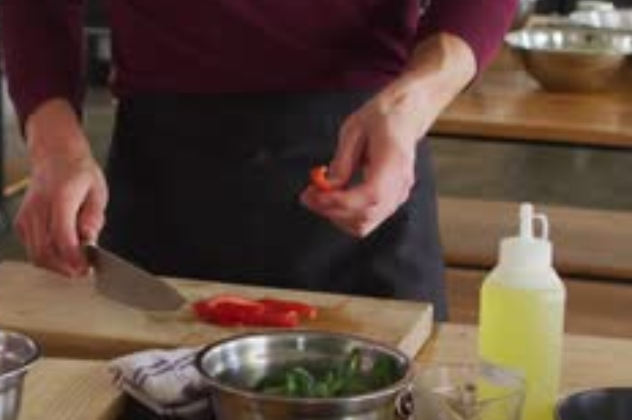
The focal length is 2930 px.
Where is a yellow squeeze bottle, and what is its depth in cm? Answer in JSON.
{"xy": [527, 336], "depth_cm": 258.6}
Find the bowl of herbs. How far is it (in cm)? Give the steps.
Pixel: (303, 402)
Edge pixels: (213, 399), (396, 402)
Apparent span = √((396 − 213)² + (402 − 399)²) = 183 px
True span ≈ 15.9 cm
Depth = focal length × true span ÷ apparent span = 2930 × 15.9 ÷ 183 = 254.6 cm
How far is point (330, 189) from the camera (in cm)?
285.3
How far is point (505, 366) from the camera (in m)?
2.589
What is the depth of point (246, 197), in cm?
333.9
